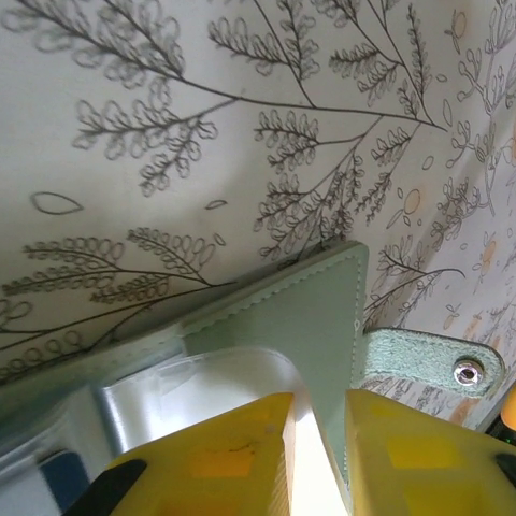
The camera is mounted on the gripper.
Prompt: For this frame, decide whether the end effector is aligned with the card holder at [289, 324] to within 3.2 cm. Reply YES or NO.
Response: YES

